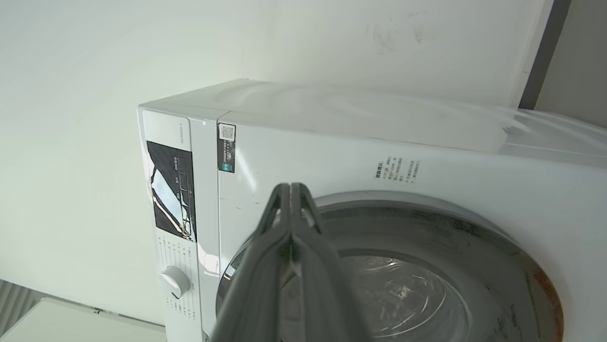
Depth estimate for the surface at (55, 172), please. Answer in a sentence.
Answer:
The z-distance from the camera to the surface at (55, 172) is 1.095m.
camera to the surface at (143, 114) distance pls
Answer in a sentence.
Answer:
The range from the camera to the surface at (143, 114) is 0.385m.
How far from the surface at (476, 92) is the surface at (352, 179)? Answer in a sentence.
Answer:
Between the surface at (352, 179) and the surface at (476, 92), the distance is 0.693m.
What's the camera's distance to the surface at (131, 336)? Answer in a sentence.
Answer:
The estimated depth of the surface at (131, 336) from the camera is 1.229m.
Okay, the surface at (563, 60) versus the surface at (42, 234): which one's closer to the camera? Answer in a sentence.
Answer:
Between the surface at (563, 60) and the surface at (42, 234), the one closer to the camera is the surface at (563, 60).
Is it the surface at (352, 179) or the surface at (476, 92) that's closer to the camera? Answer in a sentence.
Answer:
Of the two, the surface at (352, 179) and the surface at (476, 92), the one nearest the camera is the surface at (352, 179).
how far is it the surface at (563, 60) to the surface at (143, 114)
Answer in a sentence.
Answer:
The surface at (143, 114) lies at a distance from the surface at (563, 60) of about 0.990m.
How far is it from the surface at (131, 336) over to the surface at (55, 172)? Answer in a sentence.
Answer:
The straight-line distance between the surface at (131, 336) and the surface at (55, 172) is 0.810m.
